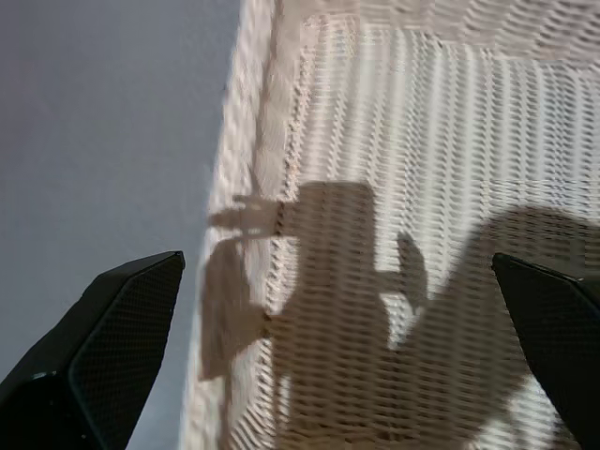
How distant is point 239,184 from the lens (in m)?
0.182

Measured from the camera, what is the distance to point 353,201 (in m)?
0.235

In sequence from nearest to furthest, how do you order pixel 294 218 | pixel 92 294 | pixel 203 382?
pixel 92 294 → pixel 203 382 → pixel 294 218

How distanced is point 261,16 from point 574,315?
189 millimetres

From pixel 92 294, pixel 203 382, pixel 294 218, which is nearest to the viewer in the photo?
pixel 92 294

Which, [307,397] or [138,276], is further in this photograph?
[307,397]

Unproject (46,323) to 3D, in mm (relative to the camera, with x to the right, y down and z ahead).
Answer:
(-167, 64, 242)

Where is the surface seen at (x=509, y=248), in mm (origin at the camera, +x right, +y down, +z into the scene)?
(131, 13, 226)

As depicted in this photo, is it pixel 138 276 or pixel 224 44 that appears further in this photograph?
pixel 224 44

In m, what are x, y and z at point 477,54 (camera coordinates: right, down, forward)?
(0.115, -0.110, 0.233)

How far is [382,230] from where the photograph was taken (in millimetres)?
233

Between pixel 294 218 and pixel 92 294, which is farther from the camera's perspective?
pixel 294 218

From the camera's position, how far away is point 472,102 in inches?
9.43

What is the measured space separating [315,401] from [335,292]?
6.6 cm

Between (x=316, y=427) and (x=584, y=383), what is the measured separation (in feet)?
0.583

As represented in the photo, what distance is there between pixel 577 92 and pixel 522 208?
0.087 metres

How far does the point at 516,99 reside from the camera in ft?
0.780

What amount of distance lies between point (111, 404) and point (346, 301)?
0.170 m

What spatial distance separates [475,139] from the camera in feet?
0.776

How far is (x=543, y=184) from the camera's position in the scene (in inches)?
8.99

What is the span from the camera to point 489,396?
21.6cm

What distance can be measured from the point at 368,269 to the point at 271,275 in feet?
0.199

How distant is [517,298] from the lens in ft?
0.317
